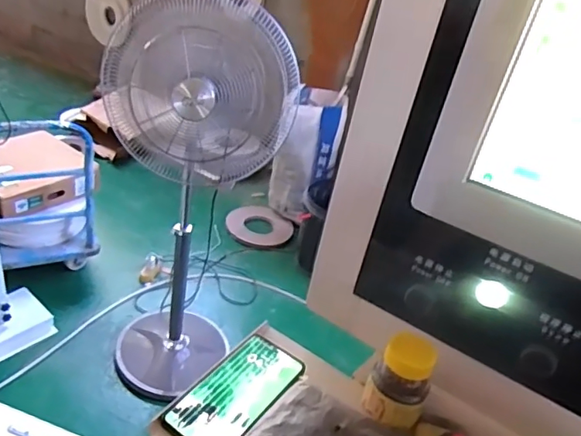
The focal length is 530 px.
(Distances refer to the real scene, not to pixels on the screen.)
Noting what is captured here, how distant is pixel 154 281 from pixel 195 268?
183 mm

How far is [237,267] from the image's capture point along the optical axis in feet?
7.620

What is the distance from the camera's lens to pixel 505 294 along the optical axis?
51.0 cm

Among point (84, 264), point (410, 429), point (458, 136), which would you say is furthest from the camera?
point (84, 264)

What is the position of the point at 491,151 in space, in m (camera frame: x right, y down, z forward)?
(0.169, -0.057, 0.480)

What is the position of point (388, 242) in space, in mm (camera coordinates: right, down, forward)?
(187, 49, 1066)

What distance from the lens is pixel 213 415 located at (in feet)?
1.751

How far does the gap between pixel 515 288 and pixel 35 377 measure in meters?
1.712

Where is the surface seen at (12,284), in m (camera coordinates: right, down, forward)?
(-1.084, 0.258, 1.935)

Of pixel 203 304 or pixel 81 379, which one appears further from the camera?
pixel 203 304

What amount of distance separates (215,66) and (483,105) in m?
0.940

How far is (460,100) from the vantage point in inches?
18.70

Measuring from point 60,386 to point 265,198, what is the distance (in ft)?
4.684

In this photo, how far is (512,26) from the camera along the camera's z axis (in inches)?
17.05

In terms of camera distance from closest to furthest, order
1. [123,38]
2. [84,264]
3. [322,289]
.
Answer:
[322,289]
[123,38]
[84,264]

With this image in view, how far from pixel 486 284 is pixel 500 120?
15.3 cm

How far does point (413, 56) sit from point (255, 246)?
2148 millimetres

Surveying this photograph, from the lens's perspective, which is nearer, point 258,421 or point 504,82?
point 504,82

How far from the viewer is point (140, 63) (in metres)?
1.226

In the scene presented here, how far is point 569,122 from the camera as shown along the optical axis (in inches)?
17.66

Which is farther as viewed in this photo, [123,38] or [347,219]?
[123,38]

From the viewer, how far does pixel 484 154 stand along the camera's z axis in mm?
484

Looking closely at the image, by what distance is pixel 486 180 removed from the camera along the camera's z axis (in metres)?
0.491
